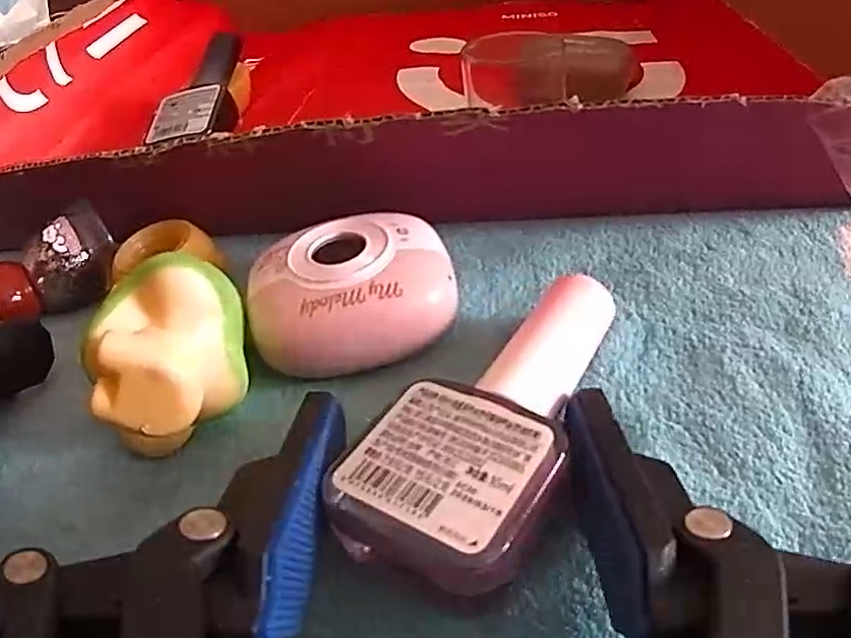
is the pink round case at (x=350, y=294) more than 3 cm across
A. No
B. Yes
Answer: B
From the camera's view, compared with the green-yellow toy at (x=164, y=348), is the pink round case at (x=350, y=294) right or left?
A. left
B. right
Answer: B
